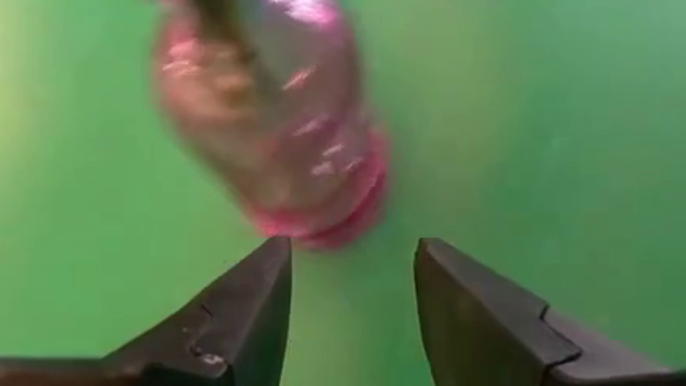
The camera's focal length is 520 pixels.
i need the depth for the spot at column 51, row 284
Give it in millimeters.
Looks like 225 millimeters.
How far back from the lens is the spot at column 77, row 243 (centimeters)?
Estimated at 23.1 centimeters.
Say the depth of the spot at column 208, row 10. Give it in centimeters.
About 11.1 centimeters from the camera.
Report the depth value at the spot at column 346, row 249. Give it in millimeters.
211 millimeters, roughly.
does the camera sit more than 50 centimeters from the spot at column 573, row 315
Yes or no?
No.
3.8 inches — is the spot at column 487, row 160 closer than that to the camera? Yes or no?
No.
